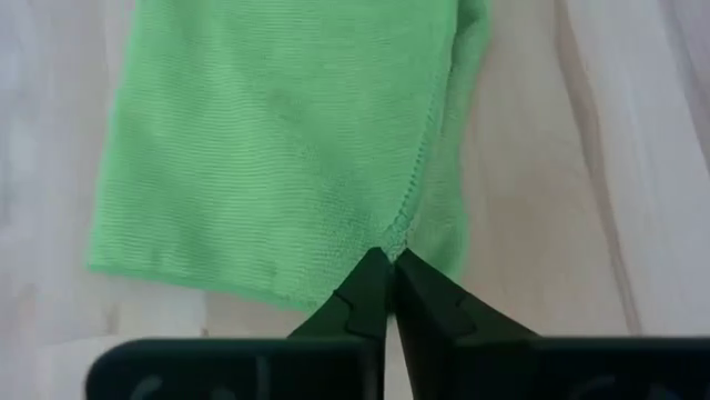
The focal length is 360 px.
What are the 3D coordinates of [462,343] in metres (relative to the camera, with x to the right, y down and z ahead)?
(0.016, 0.022, 0.056)

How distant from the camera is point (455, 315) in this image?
6.5cm

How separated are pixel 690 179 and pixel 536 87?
0.077m

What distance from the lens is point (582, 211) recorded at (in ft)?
0.524

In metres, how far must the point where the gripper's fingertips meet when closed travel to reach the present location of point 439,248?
0.056

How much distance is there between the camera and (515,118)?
0.554 feet

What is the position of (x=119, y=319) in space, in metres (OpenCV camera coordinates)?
(-0.123, 0.060, 0.183)

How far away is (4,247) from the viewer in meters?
0.198

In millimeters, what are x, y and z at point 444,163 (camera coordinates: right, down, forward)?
(39, -18, 164)

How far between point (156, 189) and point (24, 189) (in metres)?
0.095

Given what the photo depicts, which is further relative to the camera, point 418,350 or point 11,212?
point 11,212

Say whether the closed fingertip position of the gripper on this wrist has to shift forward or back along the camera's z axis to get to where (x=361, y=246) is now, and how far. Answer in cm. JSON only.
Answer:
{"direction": "forward", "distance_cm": 3.8}

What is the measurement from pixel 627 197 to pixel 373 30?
13.8 cm

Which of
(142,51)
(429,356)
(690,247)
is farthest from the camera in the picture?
(142,51)

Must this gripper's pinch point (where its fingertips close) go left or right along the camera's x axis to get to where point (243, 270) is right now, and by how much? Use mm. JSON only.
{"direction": "left", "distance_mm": 62}

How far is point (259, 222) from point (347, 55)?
8.9 cm

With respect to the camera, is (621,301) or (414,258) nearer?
(414,258)

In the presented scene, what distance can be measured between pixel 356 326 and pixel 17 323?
228 mm

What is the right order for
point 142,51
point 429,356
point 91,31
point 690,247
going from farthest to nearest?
point 91,31 → point 142,51 → point 690,247 → point 429,356

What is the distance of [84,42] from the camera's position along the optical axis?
0.207 metres

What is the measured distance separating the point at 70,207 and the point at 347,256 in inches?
6.38

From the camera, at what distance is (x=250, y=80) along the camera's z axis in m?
0.174

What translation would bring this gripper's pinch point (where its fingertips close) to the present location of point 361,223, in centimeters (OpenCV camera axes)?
(-0.9, -1.1, 4.0)

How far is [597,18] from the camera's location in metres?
0.169

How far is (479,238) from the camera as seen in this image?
16.4 cm

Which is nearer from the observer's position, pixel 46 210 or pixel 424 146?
pixel 424 146

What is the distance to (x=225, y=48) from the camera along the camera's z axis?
17.8 centimetres
